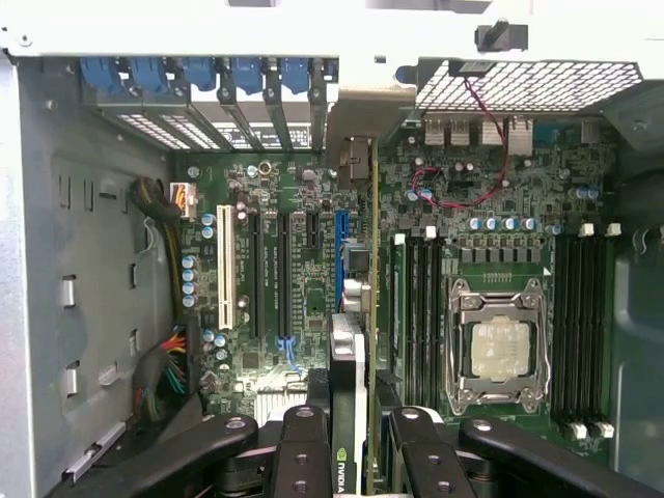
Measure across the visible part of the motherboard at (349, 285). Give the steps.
Actual span ≈ 30.9 cm
Edges: (183, 281), (605, 292)
Span in the image = √((605 − 183)² + (292 − 281)²) = 422 px
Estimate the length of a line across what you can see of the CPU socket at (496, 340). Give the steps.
Actual span ≈ 8.2 cm
Edges: (495, 293), (498, 403)
Span in the image = √((498 − 495)² + (403 − 293)²) = 110 px
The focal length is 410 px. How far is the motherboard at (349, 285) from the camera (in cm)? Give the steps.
Depth = focal length × actual span / span in the image = 410 × 30.9 / 422 = 30.0 cm
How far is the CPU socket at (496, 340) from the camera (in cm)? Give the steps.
Depth = focal length × actual span / span in the image = 410 × 8.2 / 110 = 30.6 cm
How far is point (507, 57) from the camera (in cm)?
14.7
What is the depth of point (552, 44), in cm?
14.6
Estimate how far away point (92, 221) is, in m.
0.193
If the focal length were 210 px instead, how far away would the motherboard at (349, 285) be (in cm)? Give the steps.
Depth = focal length × actual span / span in the image = 210 × 30.9 / 422 = 15.4 cm
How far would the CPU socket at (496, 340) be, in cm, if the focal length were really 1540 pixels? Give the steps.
Depth = focal length × actual span / span in the image = 1540 × 8.2 / 110 = 114.8 cm
